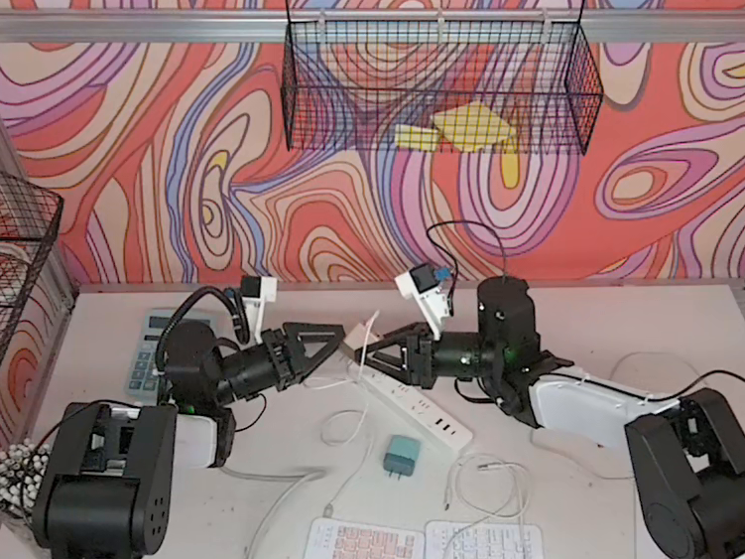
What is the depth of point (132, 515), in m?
0.571
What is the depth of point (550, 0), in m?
0.916
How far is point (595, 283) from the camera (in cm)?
126.3
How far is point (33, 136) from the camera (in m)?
1.038
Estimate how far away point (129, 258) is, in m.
1.225
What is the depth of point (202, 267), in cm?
123.7
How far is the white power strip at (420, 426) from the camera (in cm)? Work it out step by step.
Endpoints: (370, 426), (469, 426)
True size ≈ 14.5 cm
Size in pixels = 469 - 370 = 99 px
Focal length ≈ 730 px
Distance = focal length × true size / size in pixels = 730 × 14.5 / 99 = 106.9 cm
